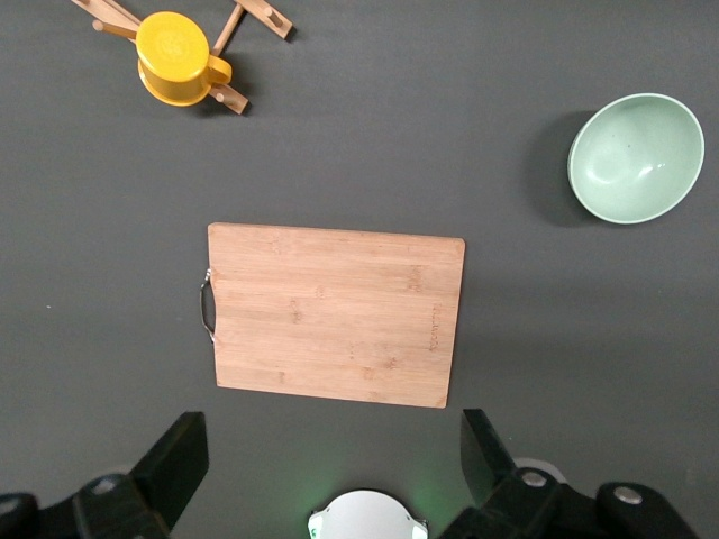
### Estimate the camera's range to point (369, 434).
Approx. 64.0 centimeters

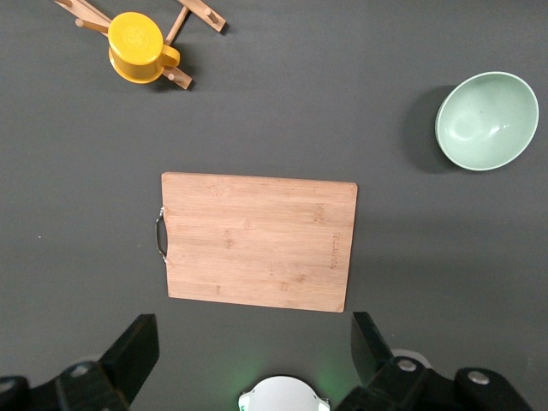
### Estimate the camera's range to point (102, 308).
Approx. 66.1 centimeters

